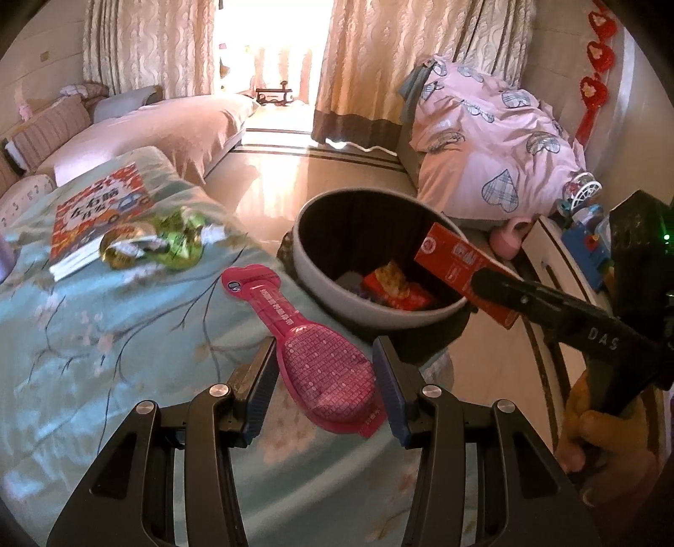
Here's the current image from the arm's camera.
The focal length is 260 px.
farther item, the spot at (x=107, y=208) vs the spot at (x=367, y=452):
spot at (x=107, y=208)
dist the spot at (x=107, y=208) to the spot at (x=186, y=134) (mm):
873
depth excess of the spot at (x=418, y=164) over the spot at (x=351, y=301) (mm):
1060
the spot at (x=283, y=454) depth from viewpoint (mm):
141
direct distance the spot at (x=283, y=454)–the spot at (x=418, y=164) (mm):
1445
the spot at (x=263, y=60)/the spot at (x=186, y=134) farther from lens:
spot at (x=263, y=60)
